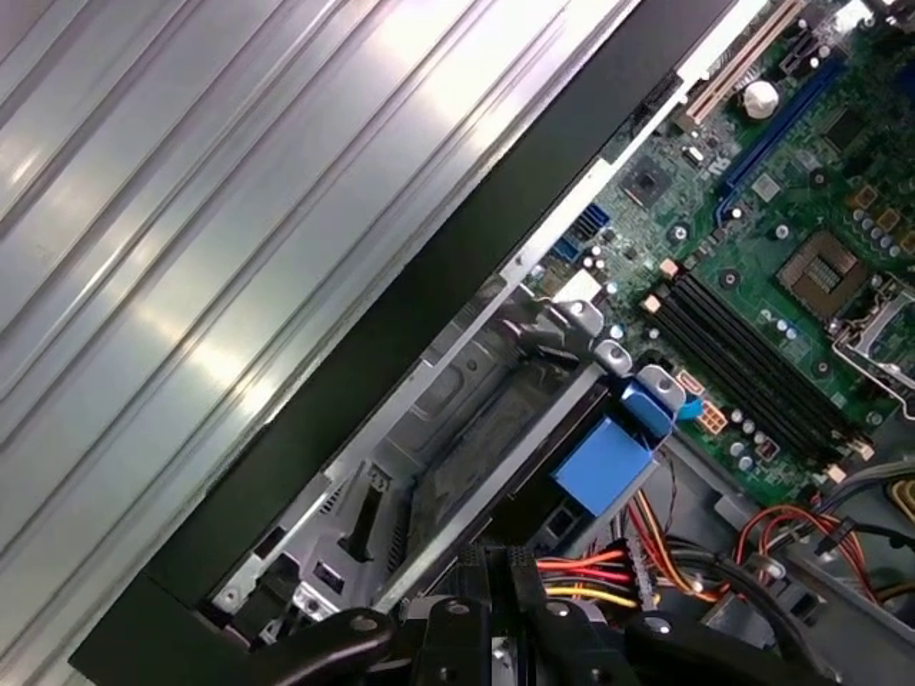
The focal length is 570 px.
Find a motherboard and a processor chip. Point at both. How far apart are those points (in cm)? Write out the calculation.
Motherboard: pixel (748, 246), depth: about 32.3 cm
Processor chip: pixel (821, 275), depth: about 32.5 cm
Difference in the image plane: about 4.6 cm
Depth difference = 32.5 - 32.3 = 0.2 cm
Straight-line distance = sqrt(difference in the image plane^2 + depth difference^2) = sqrt(4.6^2 + 0.2^2) = 4.6 cm
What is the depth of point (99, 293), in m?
0.329
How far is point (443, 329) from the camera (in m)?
0.164
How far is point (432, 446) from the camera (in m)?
0.337
